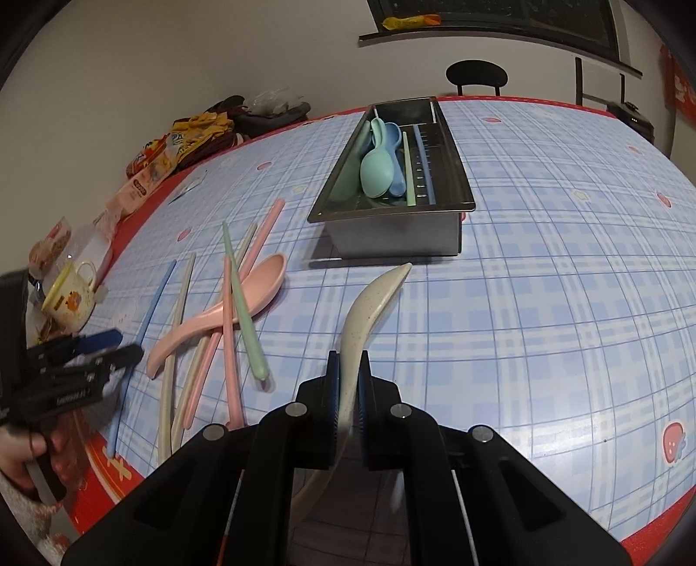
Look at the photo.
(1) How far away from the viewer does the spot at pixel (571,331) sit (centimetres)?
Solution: 10.3 cm
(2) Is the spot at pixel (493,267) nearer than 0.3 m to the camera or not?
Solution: Yes
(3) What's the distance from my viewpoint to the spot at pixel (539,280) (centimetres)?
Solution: 12.8 cm
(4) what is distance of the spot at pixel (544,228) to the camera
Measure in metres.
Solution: 0.149 m
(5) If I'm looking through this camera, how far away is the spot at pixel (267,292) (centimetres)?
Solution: 15.9 cm
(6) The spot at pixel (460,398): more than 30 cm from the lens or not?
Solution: No
